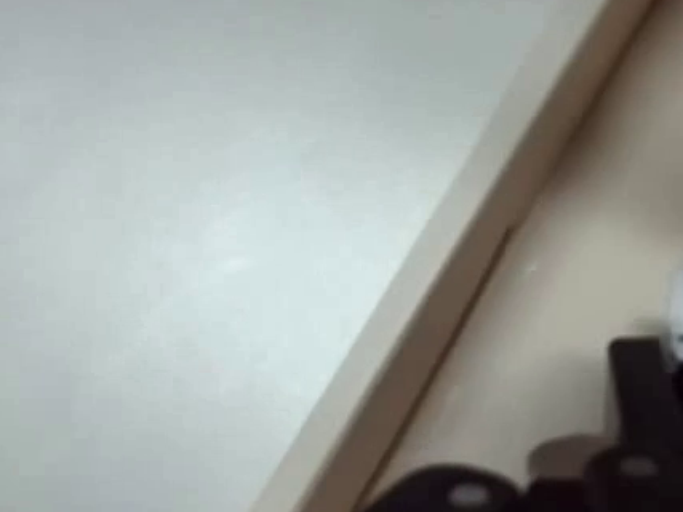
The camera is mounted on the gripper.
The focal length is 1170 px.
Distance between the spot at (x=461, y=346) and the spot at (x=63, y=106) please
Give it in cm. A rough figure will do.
8 centimeters
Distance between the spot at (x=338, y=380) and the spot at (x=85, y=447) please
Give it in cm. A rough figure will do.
5 centimeters
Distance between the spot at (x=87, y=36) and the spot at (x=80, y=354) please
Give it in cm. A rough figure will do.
6 centimeters
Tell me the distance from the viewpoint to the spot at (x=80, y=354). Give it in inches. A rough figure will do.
9 inches
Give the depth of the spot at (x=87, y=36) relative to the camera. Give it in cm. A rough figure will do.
22 centimeters
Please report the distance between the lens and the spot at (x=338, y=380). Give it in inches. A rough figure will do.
8 inches
